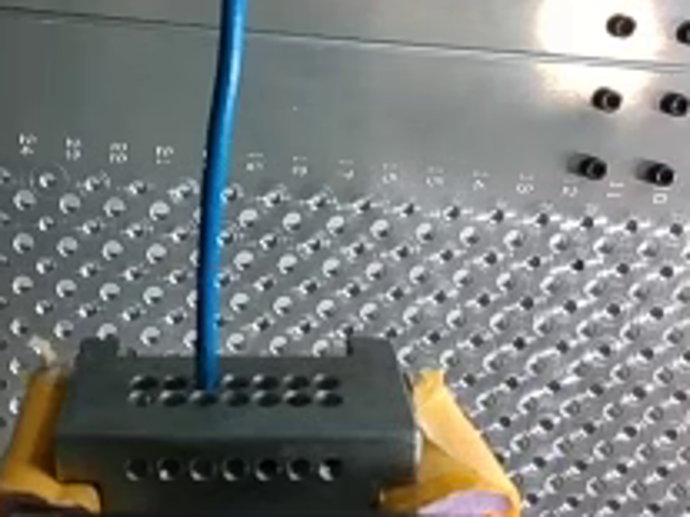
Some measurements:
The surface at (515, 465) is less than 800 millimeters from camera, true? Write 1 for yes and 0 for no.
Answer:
1
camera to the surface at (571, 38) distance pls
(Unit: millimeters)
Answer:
441 millimeters
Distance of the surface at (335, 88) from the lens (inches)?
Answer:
17.1 inches
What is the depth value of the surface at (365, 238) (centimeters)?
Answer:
45.6 centimeters
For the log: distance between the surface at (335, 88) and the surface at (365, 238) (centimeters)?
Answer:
6.9 centimeters
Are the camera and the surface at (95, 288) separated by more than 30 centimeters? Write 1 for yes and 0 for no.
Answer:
1
